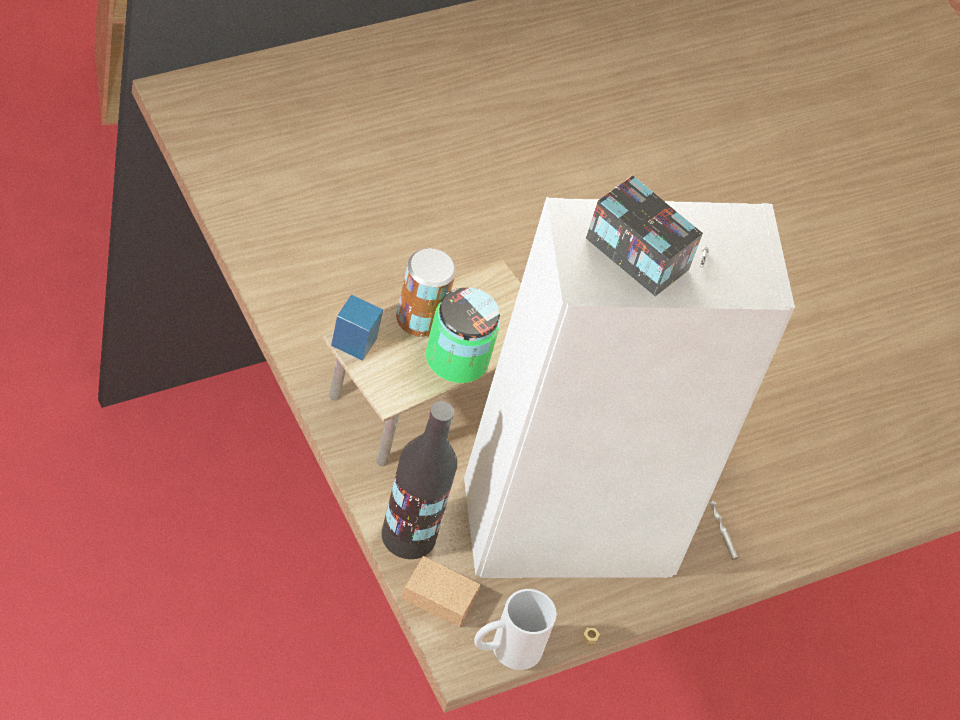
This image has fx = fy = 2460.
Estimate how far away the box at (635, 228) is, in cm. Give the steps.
Actual span: about 13.4 cm
Opposite edges: (600, 199), (686, 270)
Apparent span = sqrt((686 - 600)^2 + (270 - 199)^2) = 112 px
Distance from the camera = focal length * actual span / apparent span = 2460 * 13.4 / 112 = 294.3 cm
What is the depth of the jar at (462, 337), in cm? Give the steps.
Actual span: about 12.9 cm
Opposite edges: (450, 380), (476, 289)
Apparent span = sqrt((476 - 450)^2 + (380 - 289)^2) = 95 px
Distance from the camera = focal length * actual span / apparent span = 2460 * 12.9 / 95 = 334.0 cm
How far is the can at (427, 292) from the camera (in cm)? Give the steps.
Actual span: about 5.6 cm
Opposite edges: (402, 286), (442, 296)
Apparent span = sqrt((442 - 402)^2 + (296 - 286)^2) = 41 px
Distance from the camera = focal length * actual span / apparent span = 2460 * 5.6 / 41 = 336.0 cm
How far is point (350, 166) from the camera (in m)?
3.741
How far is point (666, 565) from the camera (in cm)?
337.3
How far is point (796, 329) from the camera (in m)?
3.699
